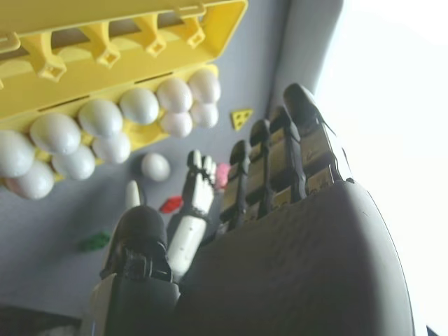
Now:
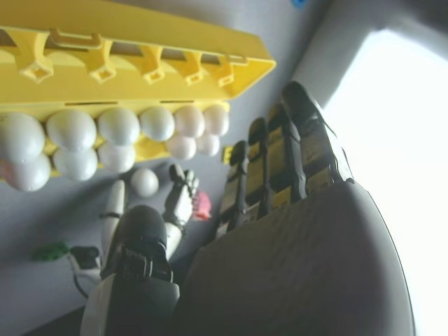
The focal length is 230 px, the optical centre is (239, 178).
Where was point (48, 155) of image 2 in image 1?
[46, 161]
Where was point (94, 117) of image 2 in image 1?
[74, 116]
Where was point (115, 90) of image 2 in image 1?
[83, 83]
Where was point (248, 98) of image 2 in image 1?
[242, 52]
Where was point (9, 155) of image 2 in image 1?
[4, 172]
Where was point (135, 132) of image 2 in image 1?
[117, 122]
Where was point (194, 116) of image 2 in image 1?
[177, 90]
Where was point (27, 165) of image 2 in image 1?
[25, 176]
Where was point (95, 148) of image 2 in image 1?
[88, 145]
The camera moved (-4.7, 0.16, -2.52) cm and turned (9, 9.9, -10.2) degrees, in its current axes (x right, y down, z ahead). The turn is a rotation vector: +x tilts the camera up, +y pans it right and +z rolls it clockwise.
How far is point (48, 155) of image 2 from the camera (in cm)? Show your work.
In image 1: (46, 161)
Lens distortion: small
Without the rotation = (46, 161) rotated by (-9, -9.9, 10.2) degrees = (-26, 154)
Parallax in x = -26 - 48 = -74 px
Pixels from centre = -26 - 239 = -265 px
Depth = (focal length * move right - pixels from centre * move ahead) / parallax = (230 * (-4.7) - (-265) * (-2.52)) / (-74) = (-1081 - 667.8) / (-74) = -1748.8 / (-74) = 23.6 cm
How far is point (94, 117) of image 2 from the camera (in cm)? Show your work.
In image 1: (74, 116)
Lens distortion: small
Without the rotation = (74, 116) rotated by (-9, -9.9, 10.2) degrees = (27, 113)
Parallax in x = 27 - 94 = -67 px
Pixels from centre = 27 - 239 = -212 px
Depth = (focal length * move right - pixels from centre * move ahead) / parallax = (230 * (-4.7) - (-212) * (-2.52)) / (-67) = (-1081 - 534.24) / (-67) = -1615.24 / (-67) = 24.1 cm
